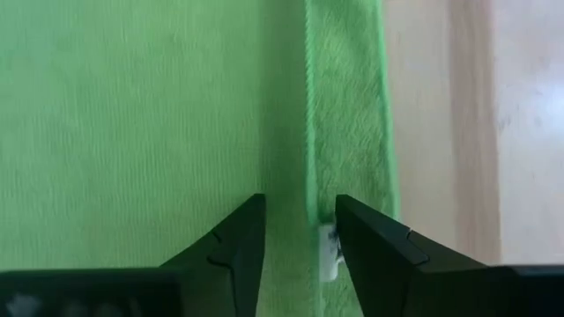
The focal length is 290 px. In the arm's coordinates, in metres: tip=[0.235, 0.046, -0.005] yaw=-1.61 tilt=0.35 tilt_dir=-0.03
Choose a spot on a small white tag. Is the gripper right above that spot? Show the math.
Small white tag: pixel (328, 251)
Spot straight below the gripper: (308, 206)
Error right in the image ≈ 0.008 m
Error up in the image ≈ -0.018 m
Image right, in the arm's axes = (cos(yaw), sin(yaw)) = (cos(-1.61), sin(-1.61)) = (-0.039, -0.999)
Image up, in the arm's axes = (-sin(yaw), cos(yaw)) = (0.999, -0.039)
Move = error right × image right + error up × image up = 0.008 × (-0.039, -0.999) + (-0.018) × (0.999, -0.039) = (-0.018, -0.007) m
Goal = tip + move = (0.235, 0.046) + (-0.018, -0.007) = (0.217, 0.039) m
Distance to move = √((-0.018)² + (-0.007)²) = 0.019 m
Lined up (within 0.02 m)? 0.019 < 0.02, so yes
